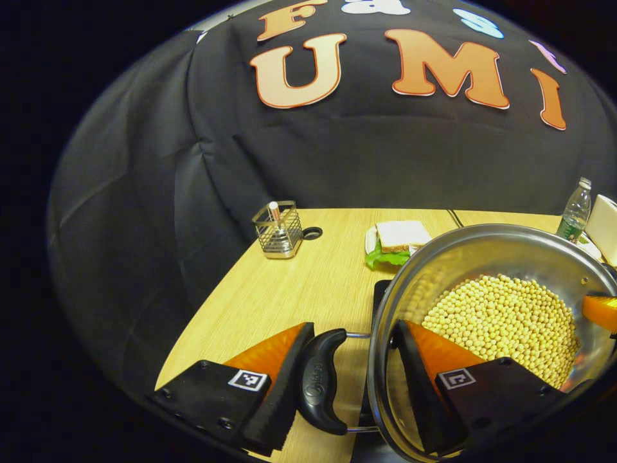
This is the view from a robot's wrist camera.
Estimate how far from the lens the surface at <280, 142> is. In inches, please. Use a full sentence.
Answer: The surface at <280, 142> lies at roughly 22.1 inches from the camera.
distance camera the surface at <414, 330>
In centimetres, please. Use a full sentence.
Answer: The surface at <414, 330> sits 10.4 centimetres from the camera.
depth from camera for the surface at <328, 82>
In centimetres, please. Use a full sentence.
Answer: From where the picture was taken, the surface at <328, 82> is about 41.5 centimetres away.
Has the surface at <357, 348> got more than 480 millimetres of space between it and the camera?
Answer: Nope.
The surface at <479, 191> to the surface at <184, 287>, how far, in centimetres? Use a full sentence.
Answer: Measured in 3D, the distance from the surface at <479, 191> to the surface at <184, 287> is 100.4 centimetres.
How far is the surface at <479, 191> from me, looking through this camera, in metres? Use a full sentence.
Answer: The range from the camera to the surface at <479, 191> is 0.441 metres.
